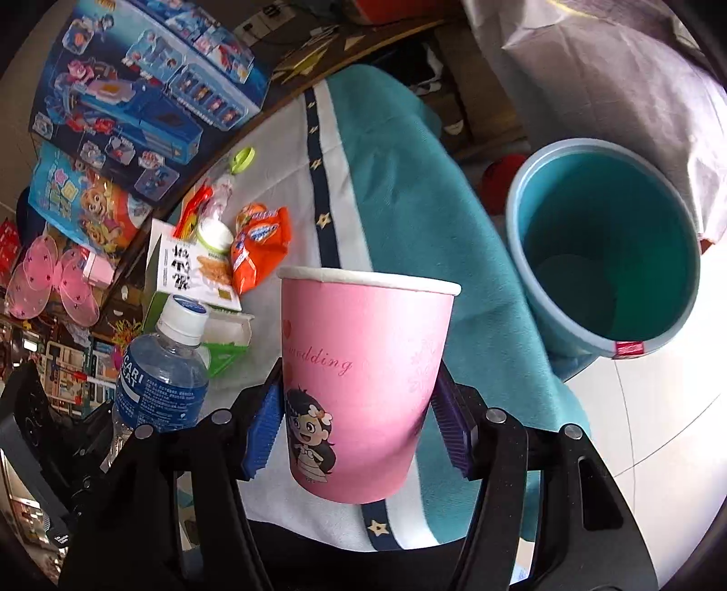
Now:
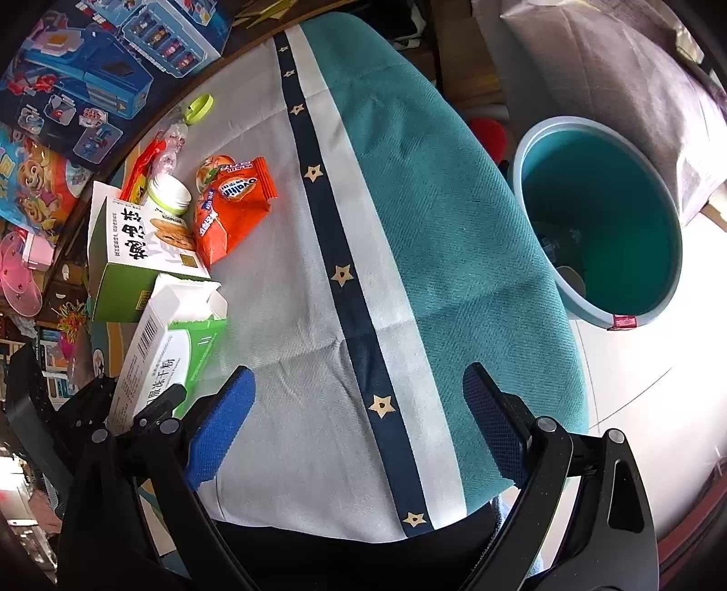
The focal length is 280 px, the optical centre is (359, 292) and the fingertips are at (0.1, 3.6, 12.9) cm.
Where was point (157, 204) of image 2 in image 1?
[203, 244]
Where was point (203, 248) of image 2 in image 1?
[236, 283]
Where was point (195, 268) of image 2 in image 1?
[229, 301]
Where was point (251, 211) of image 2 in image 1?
[273, 252]
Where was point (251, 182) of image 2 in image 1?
[274, 228]
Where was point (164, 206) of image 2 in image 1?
[209, 246]
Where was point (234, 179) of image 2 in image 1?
[261, 225]
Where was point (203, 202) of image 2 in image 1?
[237, 244]
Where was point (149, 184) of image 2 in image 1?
[198, 227]
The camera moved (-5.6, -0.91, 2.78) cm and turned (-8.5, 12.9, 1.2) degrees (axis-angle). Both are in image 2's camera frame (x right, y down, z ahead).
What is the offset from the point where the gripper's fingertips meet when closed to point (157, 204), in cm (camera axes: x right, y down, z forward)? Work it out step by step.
Match in image 1: (203, 244)
Lens distortion: too large to triangulate
Estimated depth ≈ 21.2 cm
Right of the camera ≈ -19.8 cm
Down from the camera ≈ -8.6 cm
Offset = (right, down, depth) − fingertips = (-19.8, -8.6, 21.2) − (0.1, 3.6, 12.9) = (-19.9, -12.2, 8.3) cm
Between the fingers? no
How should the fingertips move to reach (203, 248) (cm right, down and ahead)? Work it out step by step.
Match in image 1: (236, 283)
Lens distortion: too large to triangulate
Estimated depth ≈ 20.2 cm
Right of the camera ≈ -12.7 cm
Down from the camera ≈ -3.5 cm
Offset = (right, down, depth) − fingertips = (-12.7, -3.5, 20.2) − (0.1, 3.6, 12.9) = (-12.8, -7.1, 7.3) cm
Between the fingers? no
